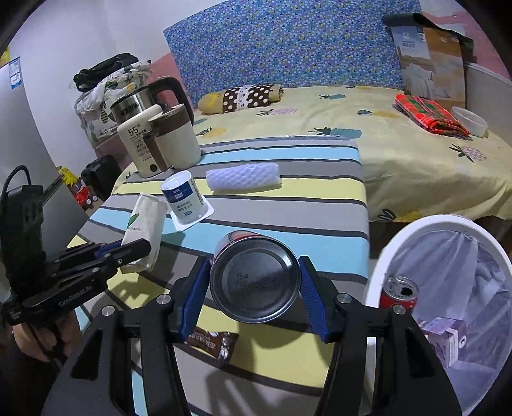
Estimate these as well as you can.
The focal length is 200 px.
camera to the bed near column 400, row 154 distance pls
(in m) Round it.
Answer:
around 0.39 meters
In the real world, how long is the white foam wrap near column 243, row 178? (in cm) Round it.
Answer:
around 11 centimeters
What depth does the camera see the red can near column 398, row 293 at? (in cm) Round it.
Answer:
around 15 centimeters
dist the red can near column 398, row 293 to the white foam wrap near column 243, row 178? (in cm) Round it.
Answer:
around 25 centimeters
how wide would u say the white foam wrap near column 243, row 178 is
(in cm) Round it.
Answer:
around 4 centimeters
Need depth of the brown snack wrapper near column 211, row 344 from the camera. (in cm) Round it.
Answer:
around 13 centimeters
